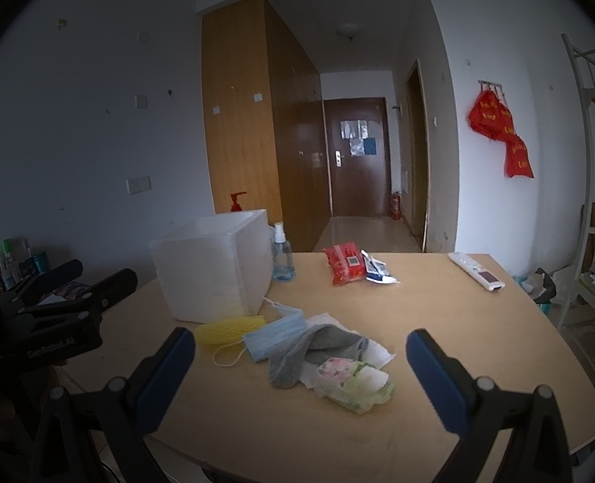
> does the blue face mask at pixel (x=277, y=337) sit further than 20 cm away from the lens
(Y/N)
Y.
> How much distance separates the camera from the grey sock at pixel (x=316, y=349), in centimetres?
30.3 cm.
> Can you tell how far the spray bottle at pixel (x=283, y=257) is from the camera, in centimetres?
54.2 cm.
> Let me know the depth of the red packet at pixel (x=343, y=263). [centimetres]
52.0 cm.
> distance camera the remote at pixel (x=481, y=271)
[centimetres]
44.1 cm.
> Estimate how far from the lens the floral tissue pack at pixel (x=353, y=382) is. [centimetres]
22.8 cm.
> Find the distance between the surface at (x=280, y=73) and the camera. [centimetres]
178.7 cm.
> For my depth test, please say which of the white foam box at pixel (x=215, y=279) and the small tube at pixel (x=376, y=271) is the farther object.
The small tube.
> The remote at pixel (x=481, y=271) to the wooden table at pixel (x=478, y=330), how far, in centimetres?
19.4 cm.
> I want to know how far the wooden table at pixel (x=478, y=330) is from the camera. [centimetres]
30.4 cm.
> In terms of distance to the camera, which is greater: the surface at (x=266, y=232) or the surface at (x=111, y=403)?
The surface at (x=266, y=232).
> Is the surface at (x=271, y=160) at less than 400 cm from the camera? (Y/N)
Y.
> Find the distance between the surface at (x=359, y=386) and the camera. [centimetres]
22.4 cm.
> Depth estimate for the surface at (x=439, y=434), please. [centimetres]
16.8 cm.
